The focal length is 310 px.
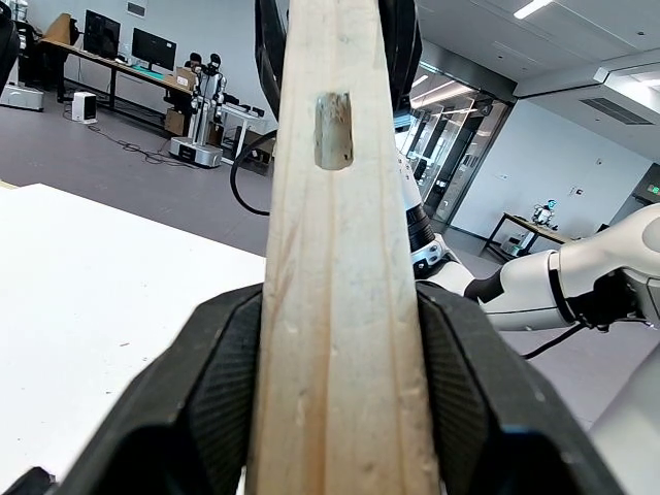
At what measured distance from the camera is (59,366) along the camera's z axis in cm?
28.9

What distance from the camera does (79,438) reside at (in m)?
0.24

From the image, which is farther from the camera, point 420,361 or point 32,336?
point 32,336

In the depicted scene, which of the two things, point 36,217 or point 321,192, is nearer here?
point 321,192

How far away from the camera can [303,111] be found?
0.325 feet

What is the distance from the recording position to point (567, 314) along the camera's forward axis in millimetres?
305

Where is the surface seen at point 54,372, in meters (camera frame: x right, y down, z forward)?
(-0.257, 0.094, 0.283)

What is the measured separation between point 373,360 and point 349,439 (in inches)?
0.67

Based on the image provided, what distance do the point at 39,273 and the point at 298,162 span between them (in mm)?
457

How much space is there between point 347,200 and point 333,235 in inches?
0.45

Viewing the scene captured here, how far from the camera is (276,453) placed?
0.07 m

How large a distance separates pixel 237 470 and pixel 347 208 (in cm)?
6.6

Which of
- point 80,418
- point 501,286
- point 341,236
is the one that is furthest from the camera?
point 501,286

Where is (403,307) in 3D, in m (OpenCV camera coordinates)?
(0.016, 0.009, 0.075)

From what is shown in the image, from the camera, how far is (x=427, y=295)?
7.5cm

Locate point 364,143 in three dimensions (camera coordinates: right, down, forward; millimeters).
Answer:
(9, -38, 94)

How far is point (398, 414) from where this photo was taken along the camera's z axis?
0.07 metres

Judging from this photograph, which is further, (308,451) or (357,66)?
(357,66)

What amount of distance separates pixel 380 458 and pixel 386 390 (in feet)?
0.04

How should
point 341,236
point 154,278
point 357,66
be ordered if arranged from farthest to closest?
1. point 154,278
2. point 357,66
3. point 341,236

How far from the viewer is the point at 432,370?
0.07 m

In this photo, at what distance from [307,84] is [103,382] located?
1.074 feet

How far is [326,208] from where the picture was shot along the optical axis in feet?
0.28
